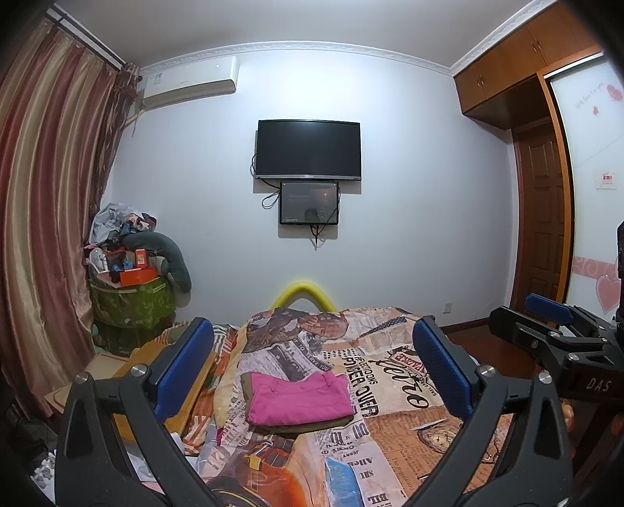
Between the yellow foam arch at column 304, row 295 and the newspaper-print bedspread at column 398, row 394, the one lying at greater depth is the yellow foam arch.
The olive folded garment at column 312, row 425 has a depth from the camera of forty-five centimetres.
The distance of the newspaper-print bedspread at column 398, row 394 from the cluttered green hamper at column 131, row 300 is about one hundred fifty-three centimetres.
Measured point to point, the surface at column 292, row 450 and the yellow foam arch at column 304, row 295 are one hundred thirty-four centimetres apart.
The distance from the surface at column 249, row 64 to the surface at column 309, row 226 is one hundred forty-eight centimetres.
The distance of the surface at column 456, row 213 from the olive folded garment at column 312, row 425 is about one hundred ninety-five centimetres.
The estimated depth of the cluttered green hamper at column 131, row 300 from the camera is one hundred eighteen centimetres.
